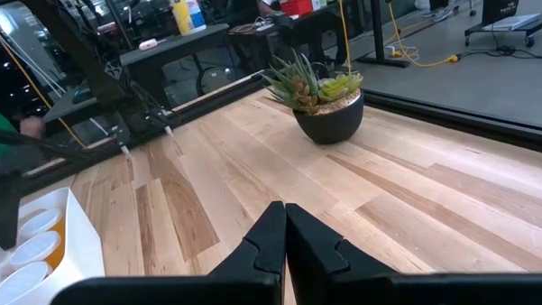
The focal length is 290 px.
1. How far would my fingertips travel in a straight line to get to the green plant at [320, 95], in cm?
My estimate: 32.7cm.
